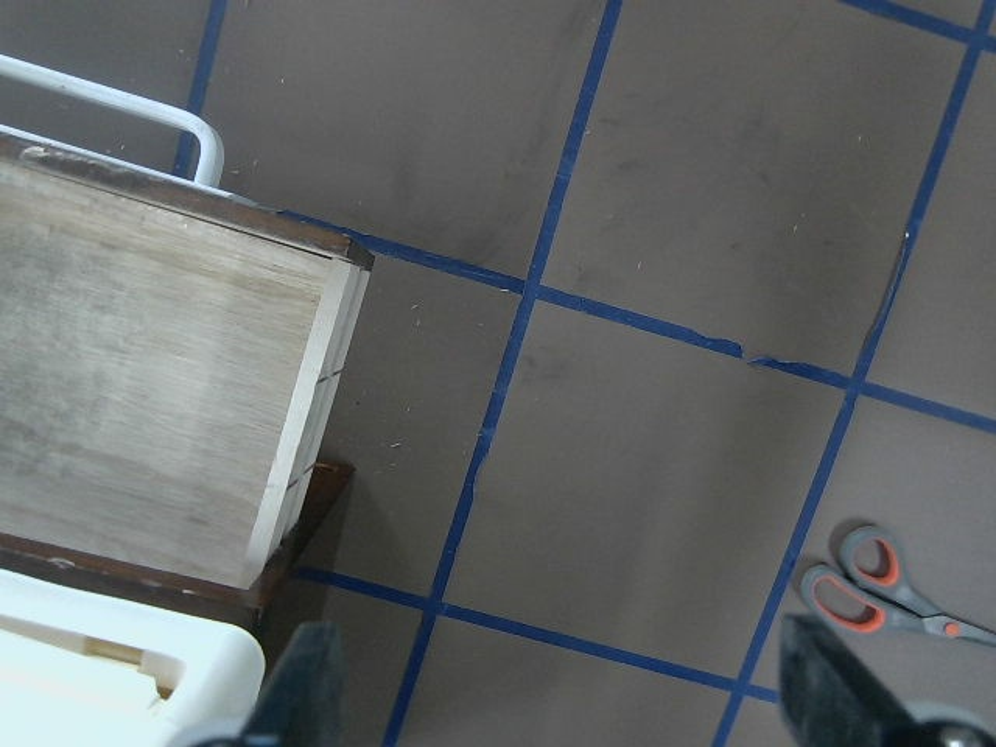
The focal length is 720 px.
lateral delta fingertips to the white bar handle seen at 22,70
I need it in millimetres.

Taken left-right from the claw, the white bar handle seen at 22,70 is located 227 mm to the left.

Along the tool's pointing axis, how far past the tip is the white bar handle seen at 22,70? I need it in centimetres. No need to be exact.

The forward distance from the fingertips along the approach axis to the white bar handle seen at 22,70 is 18 cm.

